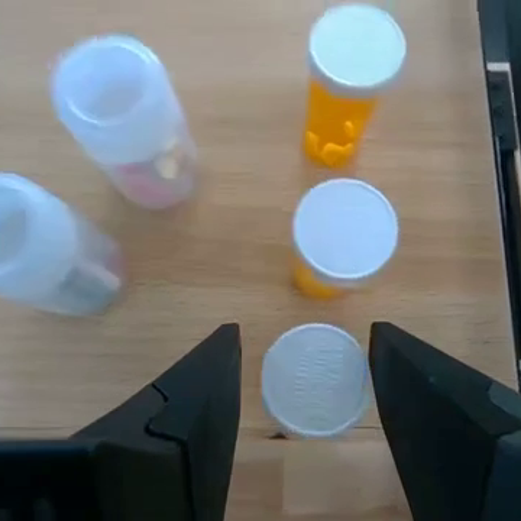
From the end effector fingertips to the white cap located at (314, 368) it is 7 mm.
